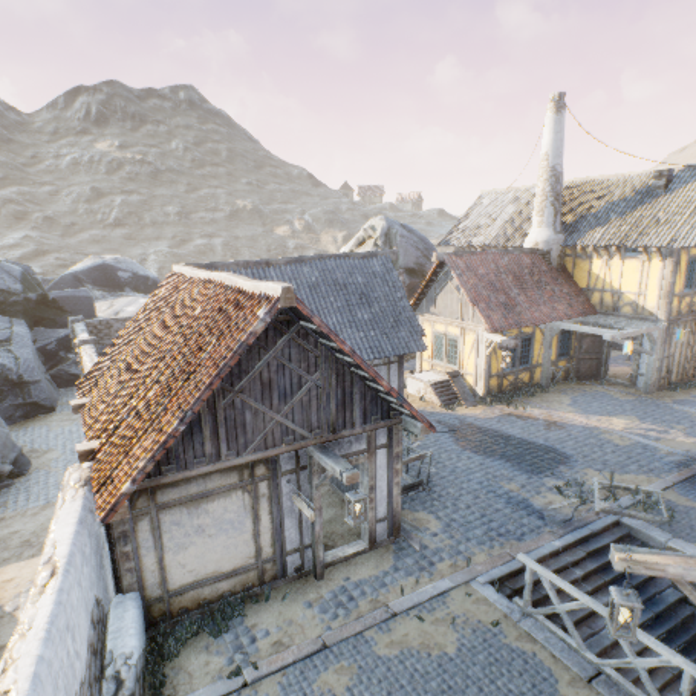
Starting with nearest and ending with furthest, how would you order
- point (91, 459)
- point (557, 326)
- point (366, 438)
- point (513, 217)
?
point (91, 459)
point (366, 438)
point (557, 326)
point (513, 217)

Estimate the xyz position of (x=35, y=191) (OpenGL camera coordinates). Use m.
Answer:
(-46.78, 23.22, -71.79)

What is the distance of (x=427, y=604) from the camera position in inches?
360

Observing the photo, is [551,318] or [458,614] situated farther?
[551,318]

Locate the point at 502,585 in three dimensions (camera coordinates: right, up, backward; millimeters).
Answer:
(3106, -4817, -9898)

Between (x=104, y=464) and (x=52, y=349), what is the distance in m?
18.2

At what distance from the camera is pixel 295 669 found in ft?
25.4

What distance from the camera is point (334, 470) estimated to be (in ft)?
27.2

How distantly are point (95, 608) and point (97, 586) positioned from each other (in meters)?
0.38

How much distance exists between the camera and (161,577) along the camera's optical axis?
829 cm

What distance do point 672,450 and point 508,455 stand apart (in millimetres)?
4983

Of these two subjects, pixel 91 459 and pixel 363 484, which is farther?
pixel 363 484

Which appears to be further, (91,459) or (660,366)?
(660,366)

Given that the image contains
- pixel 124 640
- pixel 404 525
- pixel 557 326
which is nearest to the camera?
pixel 124 640

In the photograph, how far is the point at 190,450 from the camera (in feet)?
25.9

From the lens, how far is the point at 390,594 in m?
9.41

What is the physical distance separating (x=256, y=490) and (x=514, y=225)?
2175 centimetres

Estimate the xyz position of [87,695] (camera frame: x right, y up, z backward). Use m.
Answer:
(-3.26, -4.35, -5.79)

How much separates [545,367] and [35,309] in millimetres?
24117

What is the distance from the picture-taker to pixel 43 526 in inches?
458

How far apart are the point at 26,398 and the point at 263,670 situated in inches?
649

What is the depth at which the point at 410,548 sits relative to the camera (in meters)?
10.8

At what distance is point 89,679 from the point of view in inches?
235
